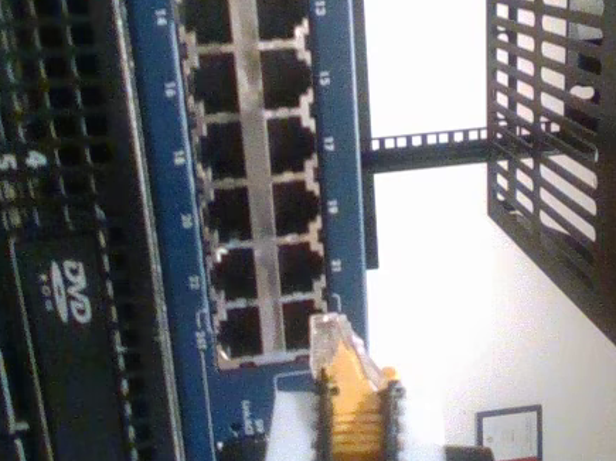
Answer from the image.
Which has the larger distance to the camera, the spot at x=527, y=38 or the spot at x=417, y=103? The spot at x=417, y=103.
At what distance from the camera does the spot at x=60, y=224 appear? 17.0 centimeters.
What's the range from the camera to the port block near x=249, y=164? 18.2 centimeters.
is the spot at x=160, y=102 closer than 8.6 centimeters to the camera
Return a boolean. False
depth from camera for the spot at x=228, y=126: 17.8 centimeters.
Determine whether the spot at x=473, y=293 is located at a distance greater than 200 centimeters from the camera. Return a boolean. True
